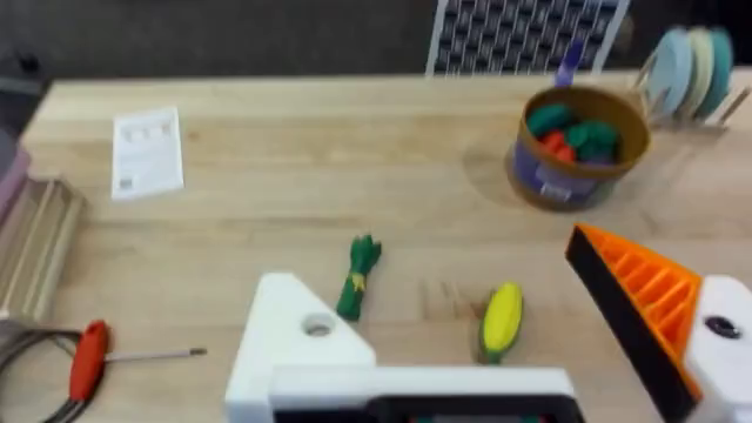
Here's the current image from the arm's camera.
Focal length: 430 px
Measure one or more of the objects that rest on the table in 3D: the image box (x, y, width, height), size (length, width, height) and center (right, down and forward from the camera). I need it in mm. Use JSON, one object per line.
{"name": "brown and purple bucket", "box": [508, 86, 142, 124], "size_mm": [144, 139, 97], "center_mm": [243, -73, 536]}

